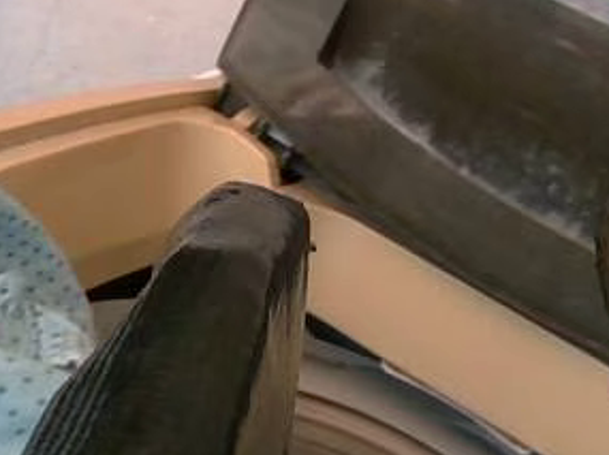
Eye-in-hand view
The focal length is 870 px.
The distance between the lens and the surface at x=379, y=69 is 475 mm.
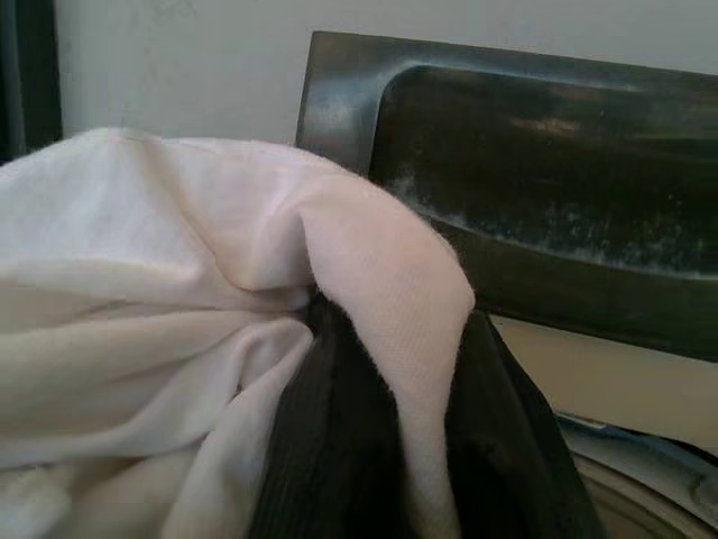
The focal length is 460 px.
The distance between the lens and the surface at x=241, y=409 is 69 mm.
